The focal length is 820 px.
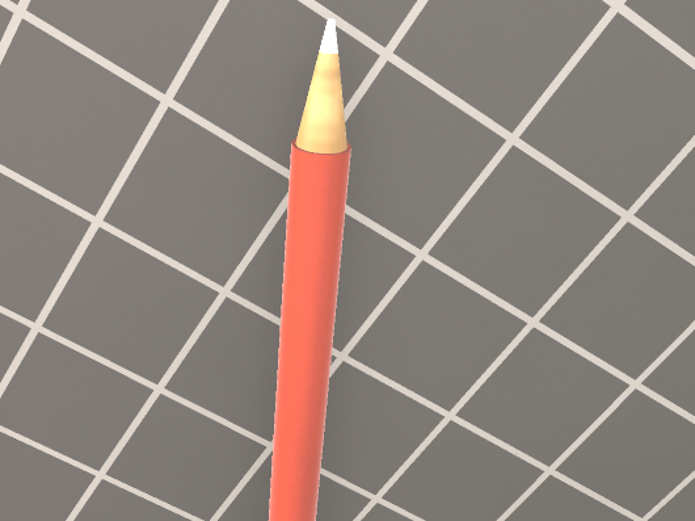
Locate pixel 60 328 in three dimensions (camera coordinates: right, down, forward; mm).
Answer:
(-53, 13, 151)

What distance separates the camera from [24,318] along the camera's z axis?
14.9 centimetres

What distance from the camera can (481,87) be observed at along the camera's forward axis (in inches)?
5.21

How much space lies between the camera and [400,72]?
0.430ft

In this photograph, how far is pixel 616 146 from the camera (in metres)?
0.137

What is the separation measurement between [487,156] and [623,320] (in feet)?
0.140

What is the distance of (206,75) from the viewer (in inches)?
5.13

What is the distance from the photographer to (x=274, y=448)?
0.511 ft

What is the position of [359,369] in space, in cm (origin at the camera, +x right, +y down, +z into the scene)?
(0.2, 2.1, 15.6)

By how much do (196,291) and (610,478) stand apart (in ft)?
0.307

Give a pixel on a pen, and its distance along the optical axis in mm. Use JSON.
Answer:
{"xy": [307, 315], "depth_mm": 139}

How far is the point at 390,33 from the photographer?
0.420ft

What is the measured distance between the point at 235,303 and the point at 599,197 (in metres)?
0.067

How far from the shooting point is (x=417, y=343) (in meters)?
0.154

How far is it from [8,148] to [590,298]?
0.346 ft
